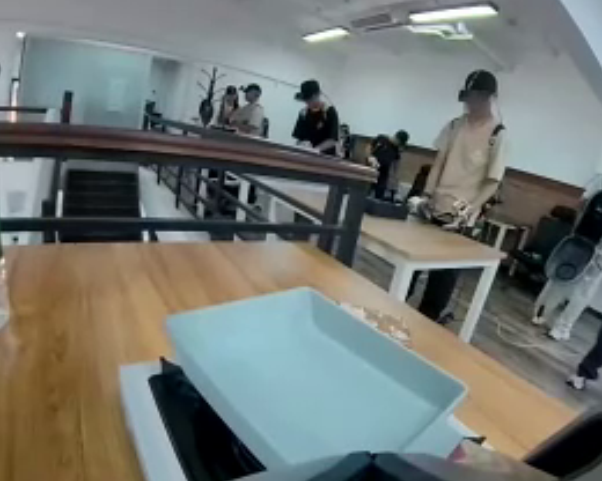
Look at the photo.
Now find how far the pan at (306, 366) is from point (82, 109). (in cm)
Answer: 715.0cm
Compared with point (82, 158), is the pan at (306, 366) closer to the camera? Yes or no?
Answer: Yes
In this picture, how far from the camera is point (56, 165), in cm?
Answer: 465.0cm
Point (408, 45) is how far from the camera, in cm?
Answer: 536.6cm
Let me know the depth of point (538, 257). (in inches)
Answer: 140.0in
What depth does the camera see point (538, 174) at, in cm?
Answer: 375.0cm
